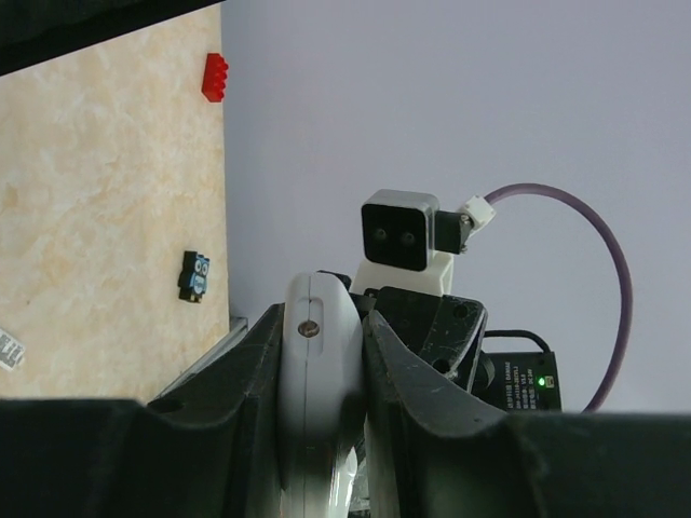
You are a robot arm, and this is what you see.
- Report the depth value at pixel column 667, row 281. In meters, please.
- Estimated at 0.752 meters.
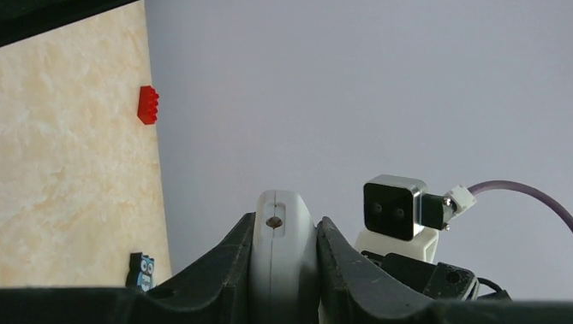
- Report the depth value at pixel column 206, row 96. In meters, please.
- Estimated at 0.782 meters.
